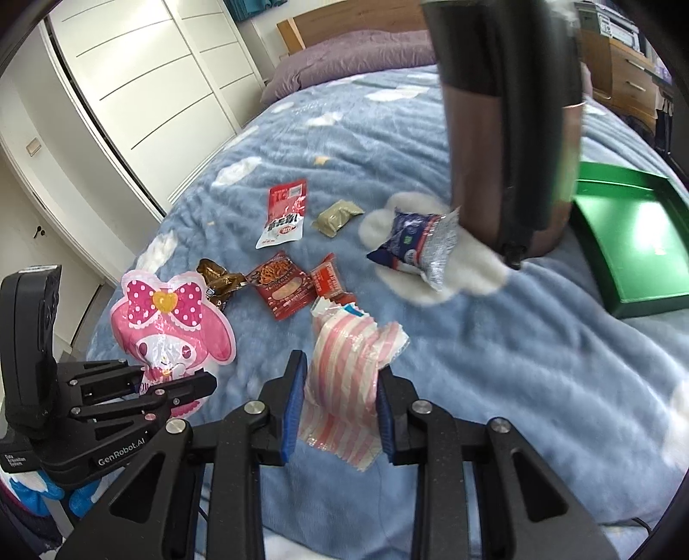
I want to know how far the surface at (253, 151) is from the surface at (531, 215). ~661 millimeters
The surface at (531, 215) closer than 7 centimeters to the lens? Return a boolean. false
